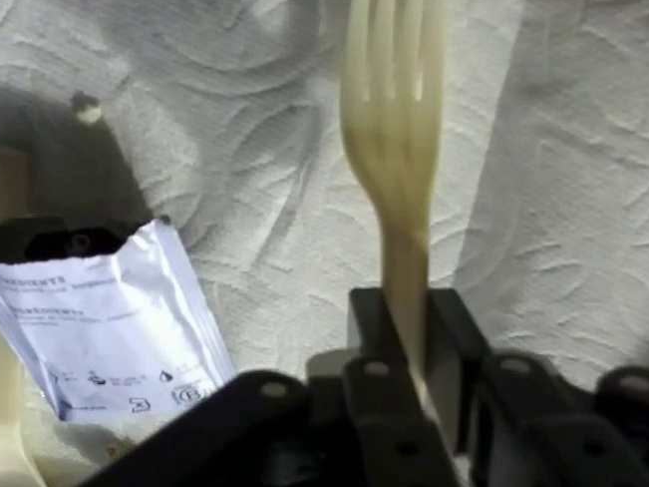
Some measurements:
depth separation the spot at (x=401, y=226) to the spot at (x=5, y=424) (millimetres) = 57
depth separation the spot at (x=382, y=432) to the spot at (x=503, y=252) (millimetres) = 90
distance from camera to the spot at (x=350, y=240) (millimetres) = 192
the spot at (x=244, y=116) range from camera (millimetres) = 180
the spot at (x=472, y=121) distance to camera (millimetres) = 179
